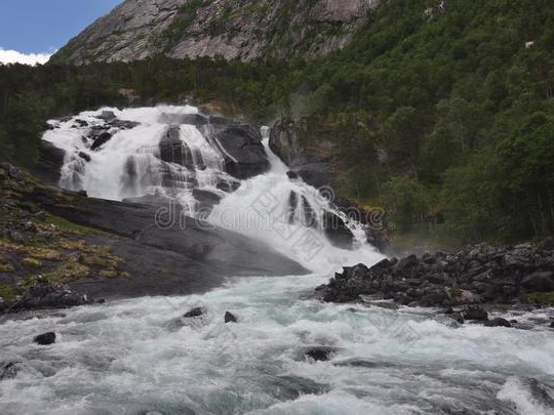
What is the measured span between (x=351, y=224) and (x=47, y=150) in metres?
43.9

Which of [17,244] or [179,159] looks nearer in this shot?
[17,244]

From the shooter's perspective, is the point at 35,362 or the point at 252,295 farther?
the point at 252,295

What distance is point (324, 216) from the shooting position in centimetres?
6100

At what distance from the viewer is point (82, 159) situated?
68.2 metres

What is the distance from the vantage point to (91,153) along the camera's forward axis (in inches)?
2852

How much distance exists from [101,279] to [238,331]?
15.3m

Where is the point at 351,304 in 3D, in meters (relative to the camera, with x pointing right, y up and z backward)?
(4.20, -5.51, -27.05)

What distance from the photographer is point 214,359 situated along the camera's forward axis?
17506 millimetres

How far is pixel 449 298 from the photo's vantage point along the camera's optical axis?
2720 centimetres

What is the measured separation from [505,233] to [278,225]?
25.0 m

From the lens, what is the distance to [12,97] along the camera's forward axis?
238 feet

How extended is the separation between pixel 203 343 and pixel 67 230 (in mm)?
24986

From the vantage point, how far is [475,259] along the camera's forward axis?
111ft

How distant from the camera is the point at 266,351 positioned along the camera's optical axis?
1833cm

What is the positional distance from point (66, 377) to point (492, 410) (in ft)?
41.9

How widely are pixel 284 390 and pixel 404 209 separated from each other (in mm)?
48256

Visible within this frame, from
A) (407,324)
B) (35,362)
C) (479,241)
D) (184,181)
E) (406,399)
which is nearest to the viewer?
(406,399)

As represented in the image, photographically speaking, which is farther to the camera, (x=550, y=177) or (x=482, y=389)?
(x=550, y=177)

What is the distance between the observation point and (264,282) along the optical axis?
3706cm

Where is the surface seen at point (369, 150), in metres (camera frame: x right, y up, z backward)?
(15.29, 9.46, -78.88)

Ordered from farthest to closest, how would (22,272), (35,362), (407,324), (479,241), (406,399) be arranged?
(479,241) > (22,272) > (407,324) > (35,362) > (406,399)

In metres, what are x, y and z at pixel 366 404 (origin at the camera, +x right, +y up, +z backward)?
(2.41, -5.30, -12.89)
